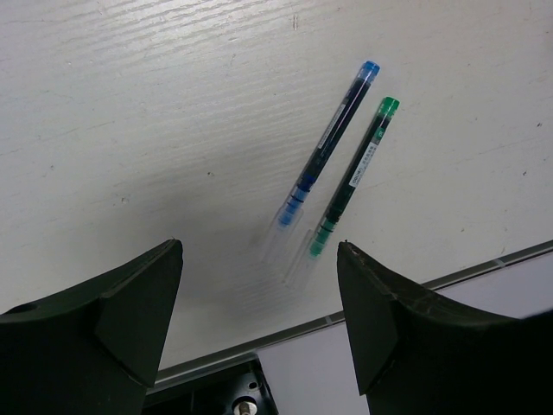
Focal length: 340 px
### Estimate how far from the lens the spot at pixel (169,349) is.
250mm

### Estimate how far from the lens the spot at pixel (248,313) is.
250mm

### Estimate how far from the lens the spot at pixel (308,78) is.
199mm

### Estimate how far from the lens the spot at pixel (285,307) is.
253mm

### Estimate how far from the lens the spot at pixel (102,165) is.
197mm

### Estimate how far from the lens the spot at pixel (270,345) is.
261mm

